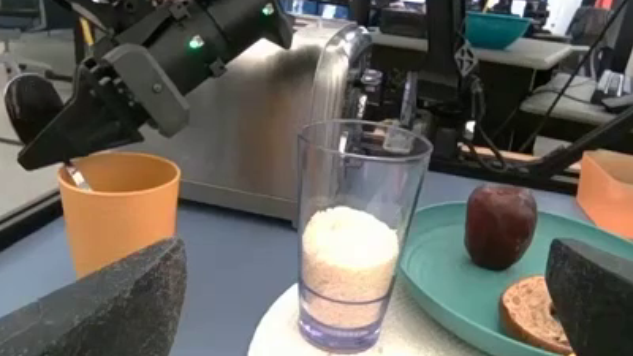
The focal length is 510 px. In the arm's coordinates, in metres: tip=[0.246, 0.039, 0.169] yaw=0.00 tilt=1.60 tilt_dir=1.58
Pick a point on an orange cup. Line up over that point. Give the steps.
Orange cup: at (117, 215)
Going straight down, the gripper lands: below the image
Gap right in the image ≈ -0.139 m
Gap up in the image ≈ 0.216 m
Image right, in the arm's axes = (cos(yaw), sin(yaw)) = (cos(0.00), sin(0.00)) = (1.000, 0.000)
Image up, in the arm's axes = (-sin(yaw), cos(yaw)) = (0.000, 1.000)
Move = gap right × image right + gap up × image up = -0.139 × (1.000, 0.000) + 0.216 × (0.000, 1.000) = (-0.139, 0.216) m
New position = tip + move = (0.246, 0.039) + (-0.139, 0.216) = (0.107, 0.255) m
Length of the move = √((-0.139)² + 0.216²) = 0.257 m
Lined up before moving (within 0.02 m)? 0.257 ≥ 0.02, so no
